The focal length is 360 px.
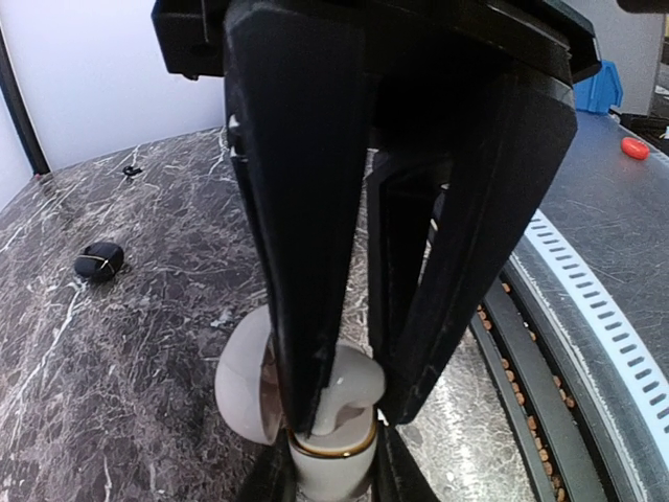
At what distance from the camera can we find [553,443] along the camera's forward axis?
152 mm

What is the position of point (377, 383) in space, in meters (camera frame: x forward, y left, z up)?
(0.079, -0.012, -0.030)

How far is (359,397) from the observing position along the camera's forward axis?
7.7 centimetres

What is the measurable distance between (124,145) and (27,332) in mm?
538

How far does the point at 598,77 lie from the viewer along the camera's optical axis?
1.595 feet

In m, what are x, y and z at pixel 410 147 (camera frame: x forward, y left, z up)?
(0.085, -0.021, 0.026)

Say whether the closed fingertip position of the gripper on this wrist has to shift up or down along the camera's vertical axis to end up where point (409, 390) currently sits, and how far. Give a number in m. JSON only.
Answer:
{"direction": "up", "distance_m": 0.025}

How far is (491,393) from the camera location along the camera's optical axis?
18.5 centimetres

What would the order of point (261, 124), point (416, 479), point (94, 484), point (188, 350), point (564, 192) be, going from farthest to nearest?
point (564, 192) → point (188, 350) → point (94, 484) → point (416, 479) → point (261, 124)

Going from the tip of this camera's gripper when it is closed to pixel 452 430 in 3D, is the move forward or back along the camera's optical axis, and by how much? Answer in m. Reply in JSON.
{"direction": "forward", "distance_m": 0.079}

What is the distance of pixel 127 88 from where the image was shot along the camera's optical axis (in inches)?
23.31

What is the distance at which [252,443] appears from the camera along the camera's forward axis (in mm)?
178

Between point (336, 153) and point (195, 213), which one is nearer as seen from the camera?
point (336, 153)

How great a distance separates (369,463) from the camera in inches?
2.89

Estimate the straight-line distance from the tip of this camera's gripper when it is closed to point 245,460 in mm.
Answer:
109

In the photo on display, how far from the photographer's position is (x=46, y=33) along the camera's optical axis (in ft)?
1.576

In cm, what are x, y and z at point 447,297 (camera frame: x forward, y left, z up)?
(6.3, -2.2, -0.8)

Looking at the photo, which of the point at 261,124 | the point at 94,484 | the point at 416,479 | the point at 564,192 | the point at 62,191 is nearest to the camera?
the point at 261,124

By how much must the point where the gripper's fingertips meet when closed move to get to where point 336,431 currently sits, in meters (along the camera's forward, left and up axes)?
(-0.018, 0.000, 0.014)

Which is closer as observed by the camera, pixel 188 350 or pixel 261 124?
pixel 261 124

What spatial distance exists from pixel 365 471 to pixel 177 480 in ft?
0.484

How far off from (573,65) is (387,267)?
0.072 meters

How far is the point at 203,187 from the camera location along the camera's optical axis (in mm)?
417

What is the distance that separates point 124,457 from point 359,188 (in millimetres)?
219

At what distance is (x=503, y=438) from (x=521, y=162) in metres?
0.171

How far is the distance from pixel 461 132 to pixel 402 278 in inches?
1.63

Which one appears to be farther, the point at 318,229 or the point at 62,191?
the point at 62,191
